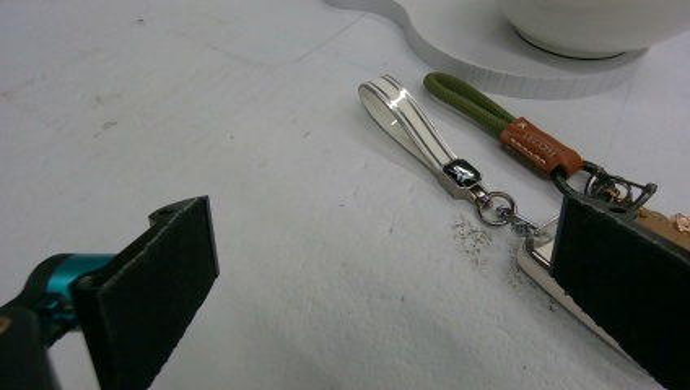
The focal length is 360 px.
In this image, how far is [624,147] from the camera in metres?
0.191

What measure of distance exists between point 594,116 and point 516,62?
56 mm

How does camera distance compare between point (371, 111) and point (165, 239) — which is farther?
point (371, 111)

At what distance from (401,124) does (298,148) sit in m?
0.059

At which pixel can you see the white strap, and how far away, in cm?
(410,132), 18.5 cm

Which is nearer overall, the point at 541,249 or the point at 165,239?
the point at 165,239

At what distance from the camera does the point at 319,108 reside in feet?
0.728

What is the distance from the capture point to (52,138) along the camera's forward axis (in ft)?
0.708

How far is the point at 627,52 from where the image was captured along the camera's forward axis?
0.224 meters

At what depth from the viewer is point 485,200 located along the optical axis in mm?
167

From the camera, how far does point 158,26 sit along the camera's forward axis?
0.303 m

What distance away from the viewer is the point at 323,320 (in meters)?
0.140

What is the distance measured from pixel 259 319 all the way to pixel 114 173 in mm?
125

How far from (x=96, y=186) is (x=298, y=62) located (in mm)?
151

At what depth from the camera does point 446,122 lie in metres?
0.209

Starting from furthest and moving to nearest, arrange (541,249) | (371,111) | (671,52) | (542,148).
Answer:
(671,52), (371,111), (542,148), (541,249)

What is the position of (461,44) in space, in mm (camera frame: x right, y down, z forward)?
(79, -101, 238)

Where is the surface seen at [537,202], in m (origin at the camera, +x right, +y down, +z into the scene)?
(0.093, 0.004, 0.170)
